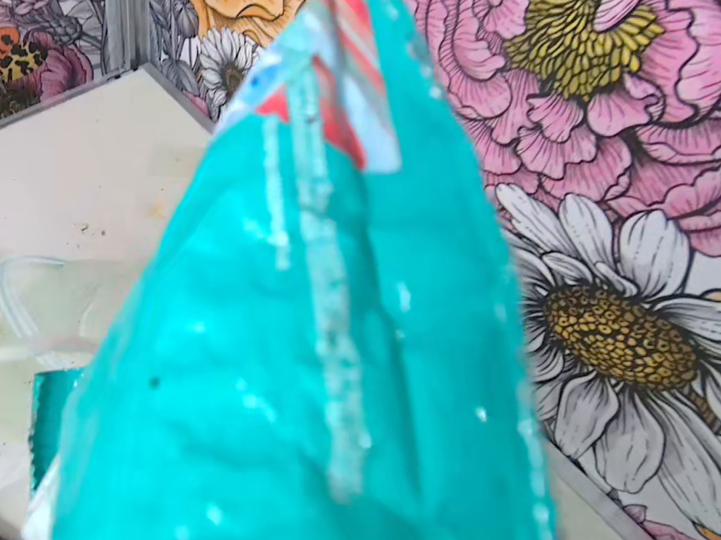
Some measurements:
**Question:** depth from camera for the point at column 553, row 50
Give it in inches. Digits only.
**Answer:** 16.2

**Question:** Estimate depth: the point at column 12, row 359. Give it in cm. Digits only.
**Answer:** 43.9

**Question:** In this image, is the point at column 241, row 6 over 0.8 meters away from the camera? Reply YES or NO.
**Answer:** NO.

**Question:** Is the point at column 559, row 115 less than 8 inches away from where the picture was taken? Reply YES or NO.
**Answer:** NO.

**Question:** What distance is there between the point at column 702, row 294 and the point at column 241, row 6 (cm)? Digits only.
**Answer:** 46.2

